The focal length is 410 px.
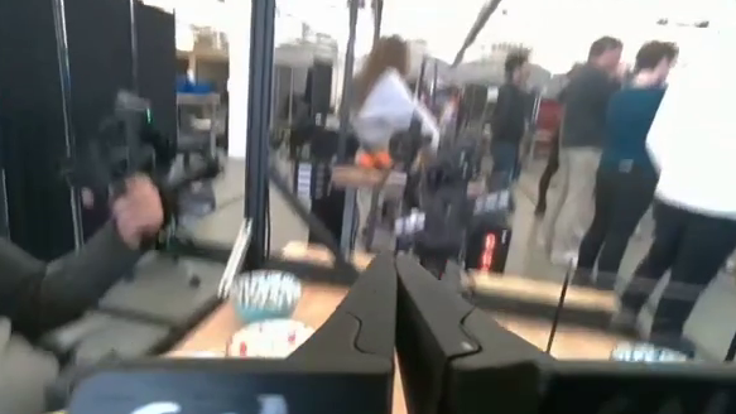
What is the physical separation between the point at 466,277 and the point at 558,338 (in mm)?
194

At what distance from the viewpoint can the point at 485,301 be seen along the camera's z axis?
80.0 centimetres

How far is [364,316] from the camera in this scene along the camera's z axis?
0.236 ft

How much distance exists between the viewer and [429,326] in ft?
0.237

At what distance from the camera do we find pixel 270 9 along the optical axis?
2.530ft

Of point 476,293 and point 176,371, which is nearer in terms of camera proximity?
point 176,371

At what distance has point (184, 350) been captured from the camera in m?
0.567

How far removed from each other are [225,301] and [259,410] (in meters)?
0.728

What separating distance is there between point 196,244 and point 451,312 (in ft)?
2.890

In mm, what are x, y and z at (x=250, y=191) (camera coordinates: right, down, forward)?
(-237, -32, 825)

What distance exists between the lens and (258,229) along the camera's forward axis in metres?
0.829

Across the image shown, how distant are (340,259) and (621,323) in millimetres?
542

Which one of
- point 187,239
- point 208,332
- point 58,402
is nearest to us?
point 58,402

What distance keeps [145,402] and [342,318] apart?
39 mm

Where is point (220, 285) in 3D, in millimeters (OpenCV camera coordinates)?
(-268, 143, 735)

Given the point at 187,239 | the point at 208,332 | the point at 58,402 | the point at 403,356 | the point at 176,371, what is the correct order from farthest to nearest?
the point at 187,239
the point at 208,332
the point at 58,402
the point at 403,356
the point at 176,371

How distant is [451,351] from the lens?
0.064 metres

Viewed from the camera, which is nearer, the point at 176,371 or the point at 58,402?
the point at 176,371

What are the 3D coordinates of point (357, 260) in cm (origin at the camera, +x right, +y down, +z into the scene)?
(-2.2, 11.1, 85.1)

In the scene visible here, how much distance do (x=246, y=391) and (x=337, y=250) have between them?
790 millimetres

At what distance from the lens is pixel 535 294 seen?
0.817 metres

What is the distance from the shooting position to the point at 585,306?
31.07 inches

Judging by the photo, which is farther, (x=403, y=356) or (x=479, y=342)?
(x=403, y=356)
